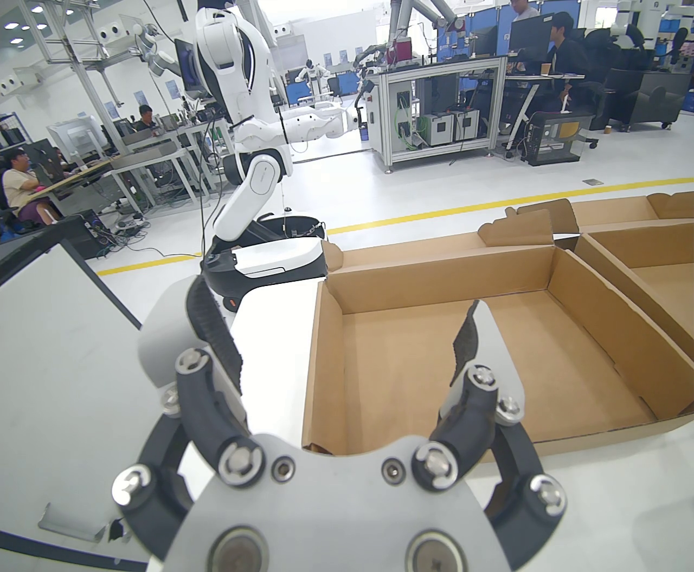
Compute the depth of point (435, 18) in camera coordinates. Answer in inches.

101.9 in

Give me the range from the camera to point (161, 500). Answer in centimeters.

5.9 cm

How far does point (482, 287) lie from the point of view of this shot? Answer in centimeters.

35.8 cm

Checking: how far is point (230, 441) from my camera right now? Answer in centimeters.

6.5 cm

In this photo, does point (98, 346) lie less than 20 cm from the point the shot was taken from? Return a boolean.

False

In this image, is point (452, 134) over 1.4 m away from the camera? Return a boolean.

True

